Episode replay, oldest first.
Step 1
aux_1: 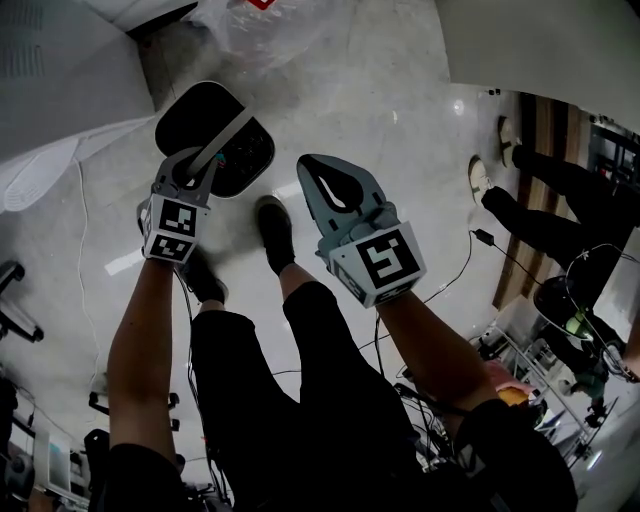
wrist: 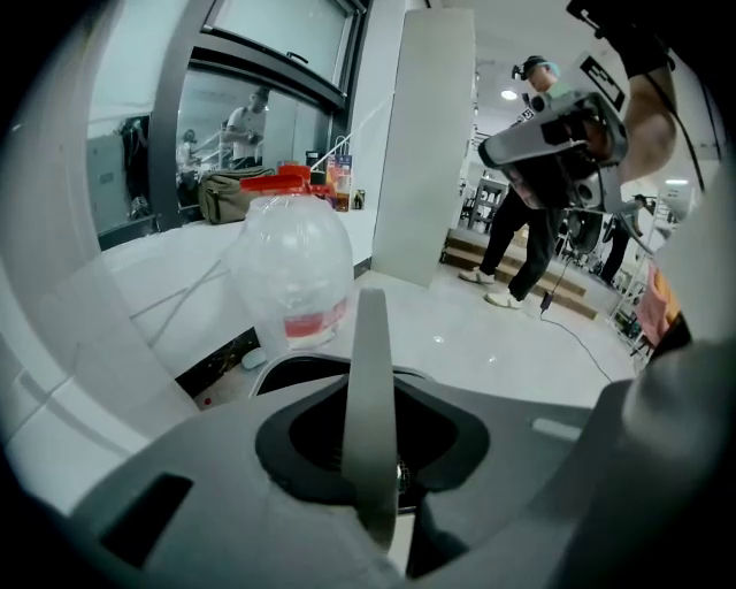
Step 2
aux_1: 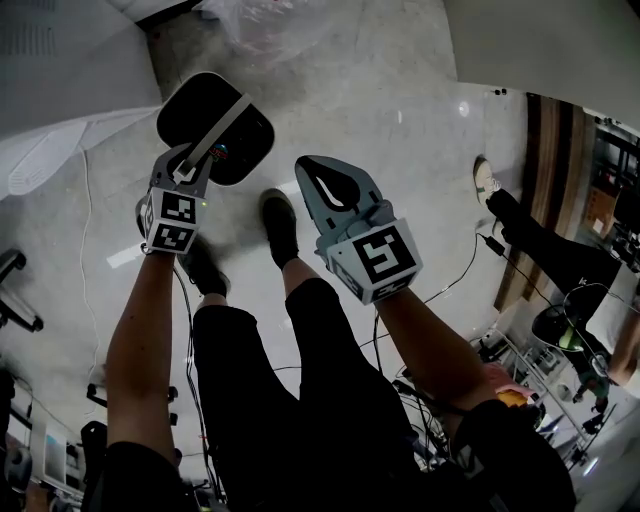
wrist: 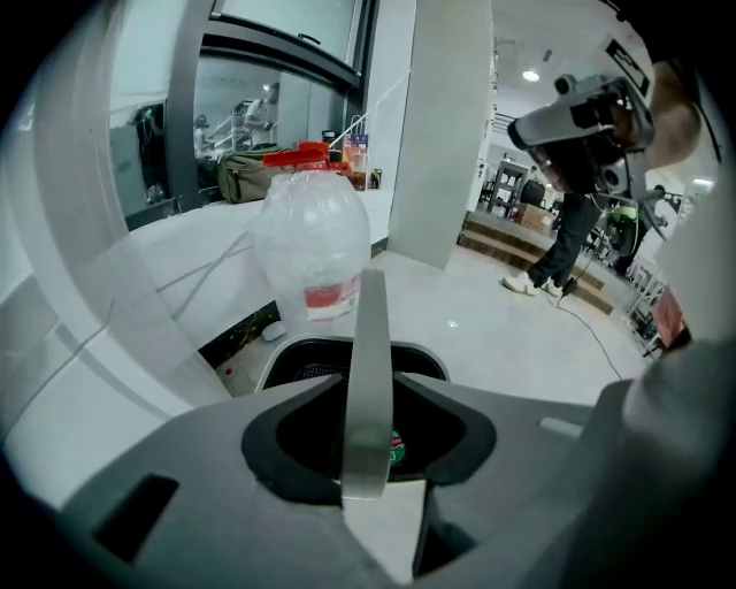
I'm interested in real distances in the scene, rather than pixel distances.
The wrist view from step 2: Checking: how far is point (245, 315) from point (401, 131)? 114.4 centimeters
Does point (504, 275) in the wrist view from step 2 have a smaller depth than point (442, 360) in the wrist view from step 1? no
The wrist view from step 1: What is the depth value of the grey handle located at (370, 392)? 8.8 centimeters
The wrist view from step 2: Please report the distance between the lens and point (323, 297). 36.7 centimeters
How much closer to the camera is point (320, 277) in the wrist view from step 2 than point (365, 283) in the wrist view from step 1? 69.5 centimeters
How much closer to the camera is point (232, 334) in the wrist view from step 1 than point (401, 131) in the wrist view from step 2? 33.3 centimeters
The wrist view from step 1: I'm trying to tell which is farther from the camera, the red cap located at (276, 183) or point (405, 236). point (405, 236)
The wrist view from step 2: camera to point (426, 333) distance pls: 60.7 centimeters
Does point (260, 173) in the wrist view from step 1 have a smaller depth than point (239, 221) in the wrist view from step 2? no
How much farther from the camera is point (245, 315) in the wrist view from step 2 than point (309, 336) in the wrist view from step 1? 9.4 centimeters
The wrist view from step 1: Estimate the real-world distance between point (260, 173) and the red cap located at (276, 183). 37.3 centimeters
